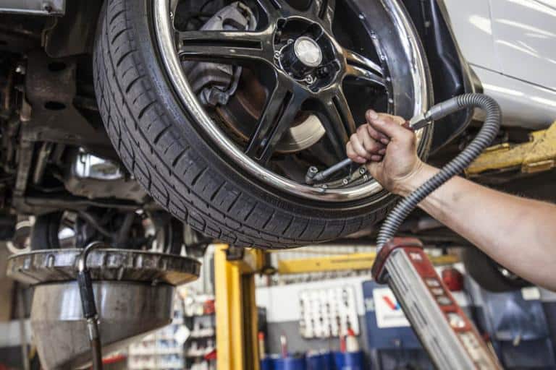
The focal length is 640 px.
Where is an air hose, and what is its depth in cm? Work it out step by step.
Location: (453, 165)
Edges: (378, 248), (491, 98)
Apparent size = √((491 − 378)² + (248 − 98)²) = 188 px
Physical size ≈ 24.6 cm
Distance = focal length × physical size / apparent size = 640 × 24.6 / 188 = 83.7 cm
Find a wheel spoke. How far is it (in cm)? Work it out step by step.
Location: (221, 45)
Edges: (178, 45), (271, 54)
Apparent size = √((271 − 178)² + (54 − 45)²) = 93 px
Physical size ≈ 14.2 cm
Distance = focal length × physical size / apparent size = 640 × 14.2 / 93 = 97.7 cm
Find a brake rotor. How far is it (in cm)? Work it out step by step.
Location: (251, 114)
Edges: (229, 100), (318, 140)
Apparent size = √((318 − 229)² + (140 − 100)²) = 98 px
Physical size ≈ 16.7 cm
Distance = focal length × physical size / apparent size = 640 × 16.7 / 98 = 109.1 cm
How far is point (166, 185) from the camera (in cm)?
94.4
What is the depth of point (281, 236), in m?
1.001
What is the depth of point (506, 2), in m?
1.464
